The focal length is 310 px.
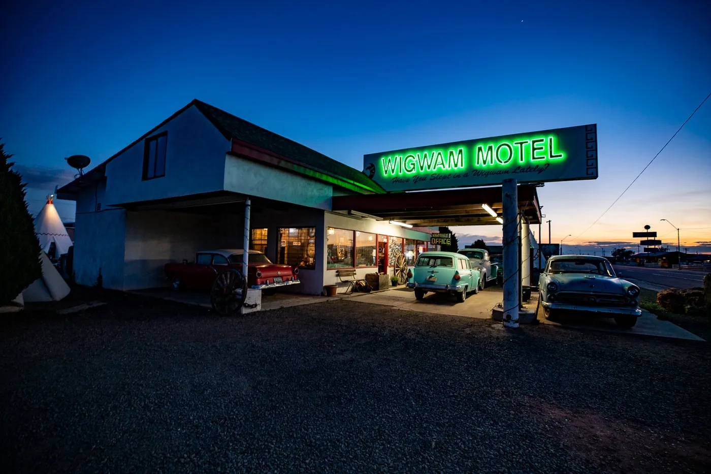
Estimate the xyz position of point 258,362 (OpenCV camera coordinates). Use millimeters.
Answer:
(-1526, 1968, 4844)

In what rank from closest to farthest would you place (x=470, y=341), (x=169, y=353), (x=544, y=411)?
(x=544, y=411) < (x=169, y=353) < (x=470, y=341)

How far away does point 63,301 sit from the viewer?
9852mm

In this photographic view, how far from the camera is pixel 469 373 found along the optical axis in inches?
179

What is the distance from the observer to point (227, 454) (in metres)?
2.58

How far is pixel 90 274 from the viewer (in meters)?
13.4

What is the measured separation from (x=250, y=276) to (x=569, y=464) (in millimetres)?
8471

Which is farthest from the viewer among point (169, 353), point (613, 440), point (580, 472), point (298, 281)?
point (298, 281)

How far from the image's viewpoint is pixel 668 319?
28.2 feet

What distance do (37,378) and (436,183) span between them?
11.5 metres

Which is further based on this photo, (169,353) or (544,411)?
(169,353)

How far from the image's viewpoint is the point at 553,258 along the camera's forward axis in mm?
9625

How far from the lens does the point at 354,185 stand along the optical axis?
42.2 ft

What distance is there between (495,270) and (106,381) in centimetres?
1872

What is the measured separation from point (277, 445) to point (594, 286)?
793cm

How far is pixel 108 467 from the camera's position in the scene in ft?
7.88

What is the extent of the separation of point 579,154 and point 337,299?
9162mm

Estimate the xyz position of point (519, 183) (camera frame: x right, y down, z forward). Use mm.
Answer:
(5688, -1846, 10688)

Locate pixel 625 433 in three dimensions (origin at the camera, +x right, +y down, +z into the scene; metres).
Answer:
(2.67, 1.94, 3.05)

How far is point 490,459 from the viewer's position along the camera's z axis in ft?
8.51

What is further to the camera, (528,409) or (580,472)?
(528,409)

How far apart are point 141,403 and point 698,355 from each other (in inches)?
343

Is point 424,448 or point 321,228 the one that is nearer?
point 424,448
